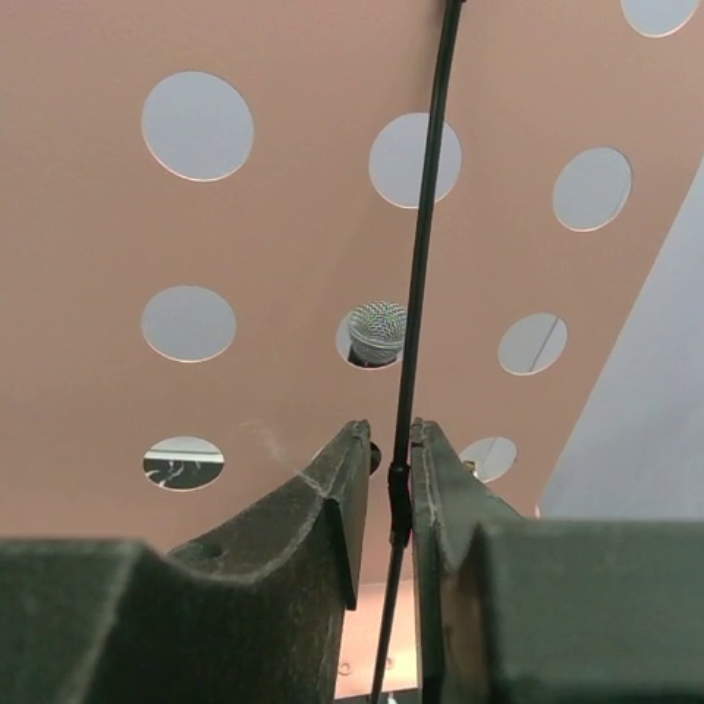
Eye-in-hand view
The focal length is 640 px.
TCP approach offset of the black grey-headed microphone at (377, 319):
2.4 centimeters
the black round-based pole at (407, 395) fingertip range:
1.3 centimeters
